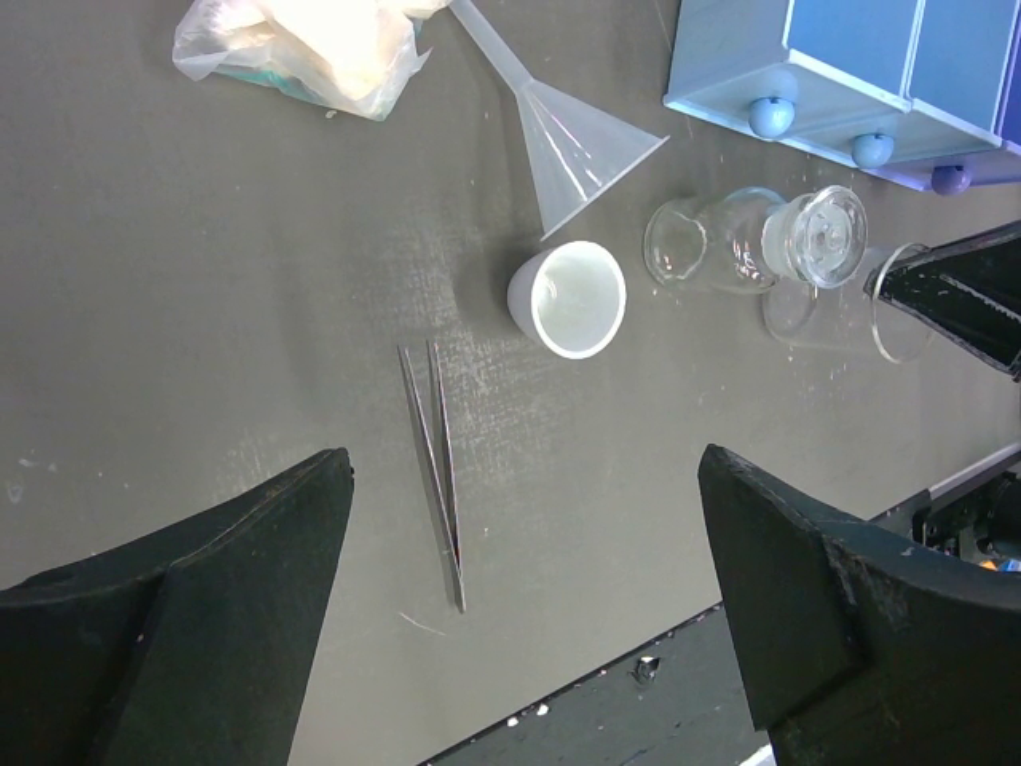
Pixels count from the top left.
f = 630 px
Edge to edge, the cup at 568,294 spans 0.047 m.
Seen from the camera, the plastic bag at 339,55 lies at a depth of 0.193 m.
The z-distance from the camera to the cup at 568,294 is 0.271 m.
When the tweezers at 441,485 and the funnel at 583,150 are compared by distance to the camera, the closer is the funnel.
